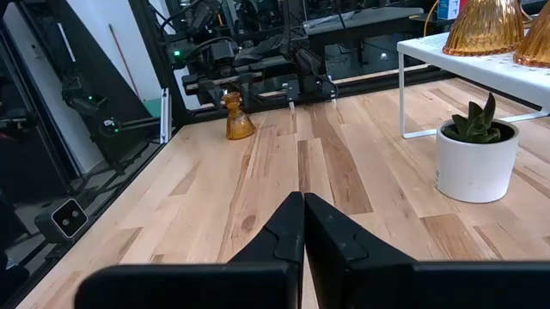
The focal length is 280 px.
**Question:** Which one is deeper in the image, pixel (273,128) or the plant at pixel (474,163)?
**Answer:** Pixel (273,128)

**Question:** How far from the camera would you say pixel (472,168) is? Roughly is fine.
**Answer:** 29 centimetres

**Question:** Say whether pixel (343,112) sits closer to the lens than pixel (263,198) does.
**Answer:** No

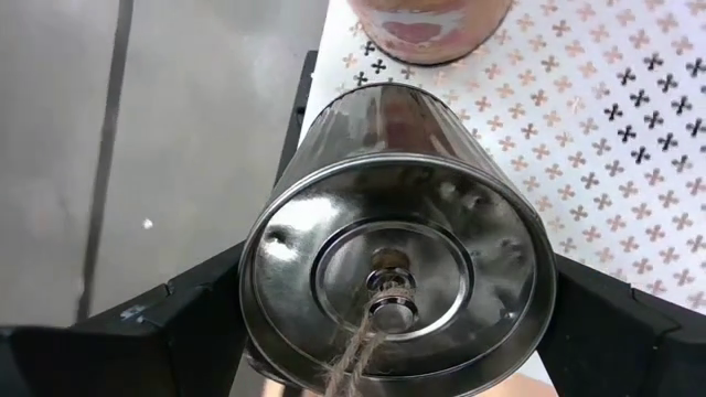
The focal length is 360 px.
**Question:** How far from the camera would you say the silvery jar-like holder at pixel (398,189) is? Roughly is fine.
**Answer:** 7 centimetres

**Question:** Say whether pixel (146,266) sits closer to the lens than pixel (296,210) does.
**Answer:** No

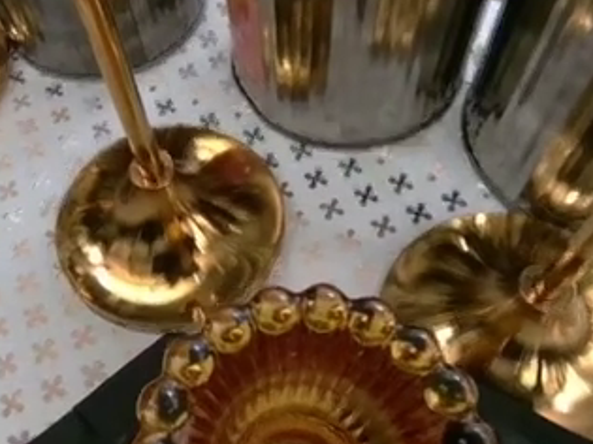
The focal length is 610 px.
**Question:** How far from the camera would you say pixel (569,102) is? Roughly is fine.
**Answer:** 15 centimetres

